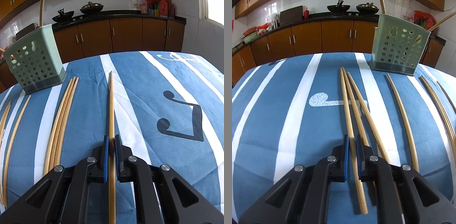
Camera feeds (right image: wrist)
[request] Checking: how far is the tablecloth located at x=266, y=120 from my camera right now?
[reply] around 0.145 metres
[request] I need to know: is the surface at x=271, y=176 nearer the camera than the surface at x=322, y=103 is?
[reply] yes
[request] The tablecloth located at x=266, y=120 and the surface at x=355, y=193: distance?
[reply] around 0.170 metres
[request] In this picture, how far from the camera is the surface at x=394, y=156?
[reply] around 0.113 metres
